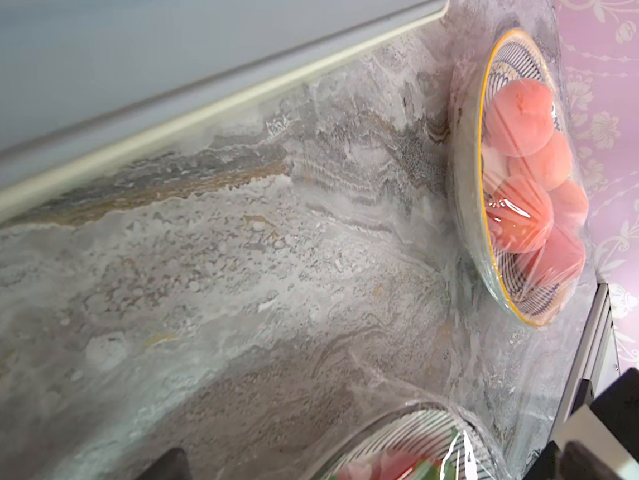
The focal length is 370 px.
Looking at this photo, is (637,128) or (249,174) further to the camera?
(637,128)

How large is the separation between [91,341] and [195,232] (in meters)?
0.042

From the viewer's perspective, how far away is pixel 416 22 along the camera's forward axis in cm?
13.1

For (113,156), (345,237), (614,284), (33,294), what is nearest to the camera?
(113,156)

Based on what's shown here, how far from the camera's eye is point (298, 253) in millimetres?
165

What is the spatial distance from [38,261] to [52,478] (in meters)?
0.054

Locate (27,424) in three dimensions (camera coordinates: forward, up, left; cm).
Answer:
(10.7, -4.4, 7.3)

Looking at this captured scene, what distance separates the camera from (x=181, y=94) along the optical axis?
75 mm

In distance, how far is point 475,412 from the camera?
0.260m

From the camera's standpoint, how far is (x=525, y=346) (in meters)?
0.329

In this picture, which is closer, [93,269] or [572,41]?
[93,269]

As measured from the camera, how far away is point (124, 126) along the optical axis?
0.069m

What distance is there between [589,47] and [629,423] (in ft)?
1.818

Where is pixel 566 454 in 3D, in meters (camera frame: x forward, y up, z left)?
(0.082, -0.049, -0.060)

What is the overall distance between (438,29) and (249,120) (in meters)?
0.175

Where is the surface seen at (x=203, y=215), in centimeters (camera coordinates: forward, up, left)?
(14.0, 0.8, 3.9)

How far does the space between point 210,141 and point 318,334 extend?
86 mm

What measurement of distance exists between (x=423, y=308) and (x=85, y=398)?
168mm

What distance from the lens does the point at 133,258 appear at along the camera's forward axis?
12.5 centimetres

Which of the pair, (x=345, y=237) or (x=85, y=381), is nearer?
(x=85, y=381)

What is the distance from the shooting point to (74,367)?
0.114m

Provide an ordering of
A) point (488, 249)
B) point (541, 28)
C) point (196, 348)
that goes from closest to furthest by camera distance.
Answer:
point (196, 348) < point (488, 249) < point (541, 28)

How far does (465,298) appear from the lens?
0.258 meters
